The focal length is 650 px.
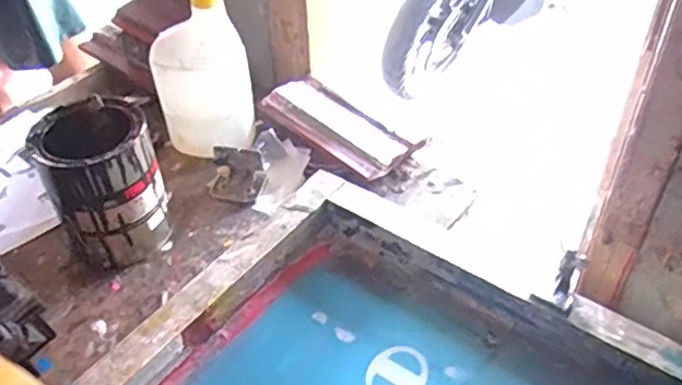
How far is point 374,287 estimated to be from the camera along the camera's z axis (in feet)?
2.138

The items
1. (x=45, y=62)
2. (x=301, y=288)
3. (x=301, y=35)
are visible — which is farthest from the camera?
(x=45, y=62)

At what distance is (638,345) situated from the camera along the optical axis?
0.544 metres

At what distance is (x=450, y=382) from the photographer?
571 millimetres

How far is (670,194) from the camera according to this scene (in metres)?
0.612

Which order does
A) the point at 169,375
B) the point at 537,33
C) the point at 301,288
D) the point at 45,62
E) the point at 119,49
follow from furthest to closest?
the point at 537,33 → the point at 45,62 → the point at 119,49 → the point at 301,288 → the point at 169,375

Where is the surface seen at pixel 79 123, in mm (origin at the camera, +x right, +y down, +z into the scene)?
(-261, -69, 648)

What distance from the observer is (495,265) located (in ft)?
2.280

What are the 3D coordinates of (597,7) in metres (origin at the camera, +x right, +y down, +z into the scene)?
(0.791, -0.572, 2.006)

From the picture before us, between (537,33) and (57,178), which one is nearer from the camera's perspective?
(57,178)

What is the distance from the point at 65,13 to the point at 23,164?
16.85 inches

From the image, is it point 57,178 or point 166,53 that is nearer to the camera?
point 57,178

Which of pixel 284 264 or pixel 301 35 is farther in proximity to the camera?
pixel 301 35

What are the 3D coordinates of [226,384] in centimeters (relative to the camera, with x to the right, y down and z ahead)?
(-10.1, 16.9, 57.4)

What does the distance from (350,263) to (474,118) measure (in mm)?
1451

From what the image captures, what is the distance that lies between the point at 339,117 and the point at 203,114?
0.162 meters

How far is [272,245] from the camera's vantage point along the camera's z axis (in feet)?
2.123

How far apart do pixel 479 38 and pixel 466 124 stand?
0.883 feet

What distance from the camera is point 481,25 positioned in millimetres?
1849

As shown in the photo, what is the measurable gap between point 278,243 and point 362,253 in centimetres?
9.2

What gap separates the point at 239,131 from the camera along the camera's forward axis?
0.795m

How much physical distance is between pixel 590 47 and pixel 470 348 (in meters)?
1.624

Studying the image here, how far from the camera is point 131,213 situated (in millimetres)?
645
